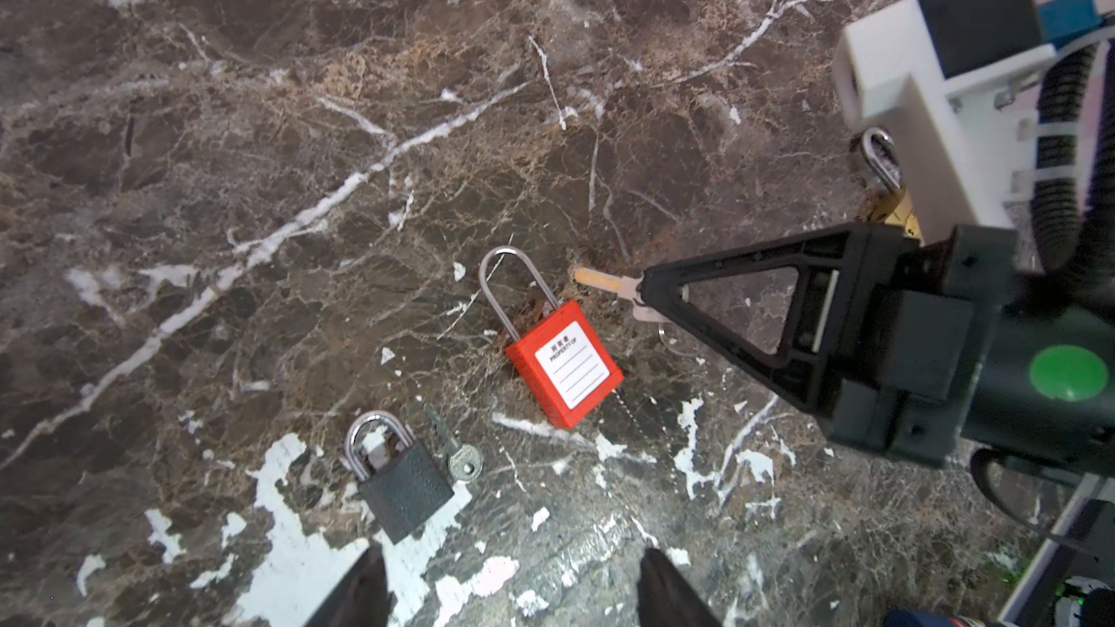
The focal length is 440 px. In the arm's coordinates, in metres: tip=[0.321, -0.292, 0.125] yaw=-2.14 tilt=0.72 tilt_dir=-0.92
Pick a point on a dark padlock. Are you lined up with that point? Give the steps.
Dark padlock: at (405, 489)
Going straight down, the gripper lands at: (433, 497)
Error right in the image ~ -0.012 m
Error up in the image ~ 0.003 m
Image right, in the arm's axes = (cos(yaw), sin(yaw)) = (cos(-2.14), sin(-2.14)) = (-0.539, -0.842)
Image up, in the arm's axes = (-sin(yaw), cos(yaw)) = (0.842, -0.539)
Move = error right * image right + error up * image up = -0.012 * (-0.539, -0.842) + 0.003 * (0.842, -0.539) = (0.009, 0.008) m
New position = tip + move = (0.321, -0.292) + (0.009, 0.008) = (0.330, -0.284) m
Distance to move = sqrt(0.009**2 + 0.008**2) = 0.012 m
Lined up (within 0.02 m)? 0.012 < 0.02, so yes
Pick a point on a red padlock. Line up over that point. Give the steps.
Red padlock: at (563, 363)
Going straight down, the gripper lands at: (433, 497)
Error right in the image ~ 0.058 m
Error up in the image ~ 0.055 m
Image right, in the arm's axes = (cos(yaw), sin(yaw)) = (cos(-2.14), sin(-2.14)) = (-0.539, -0.842)
Image up, in the arm's axes = (-sin(yaw), cos(yaw)) = (0.842, -0.539)
Move = error right * image right + error up * image up = 0.058 * (-0.539, -0.842) + 0.055 * (0.842, -0.539) = (0.015, -0.078) m
New position = tip + move = (0.321, -0.292) + (0.015, -0.078) = (0.336, -0.370) m
Distance to move = sqrt(0.015**2 + (-0.078)**2) = 0.079 m
Lined up before the move (within 0.02 m)? 0.079 >= 0.02, so no
